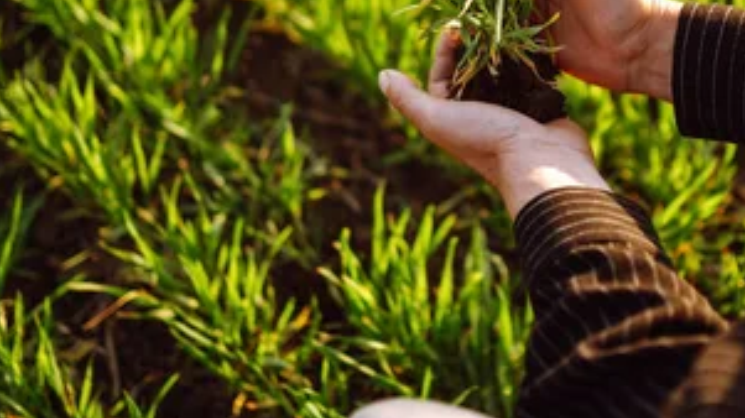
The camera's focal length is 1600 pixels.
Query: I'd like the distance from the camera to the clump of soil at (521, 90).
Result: Estimated at 98.2 cm.
